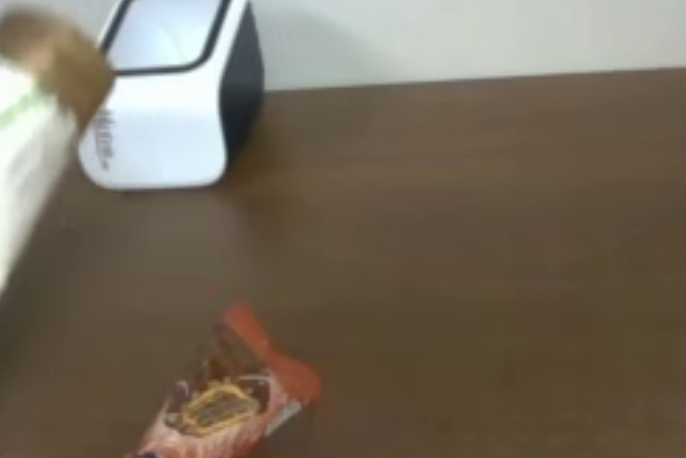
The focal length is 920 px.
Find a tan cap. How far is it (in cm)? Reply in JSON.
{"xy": [37, 37], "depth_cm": 31.9}
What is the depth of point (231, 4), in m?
0.56
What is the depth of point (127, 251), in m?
0.48
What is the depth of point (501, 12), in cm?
61.1
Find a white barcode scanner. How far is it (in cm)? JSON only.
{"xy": [170, 133], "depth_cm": 51.7}
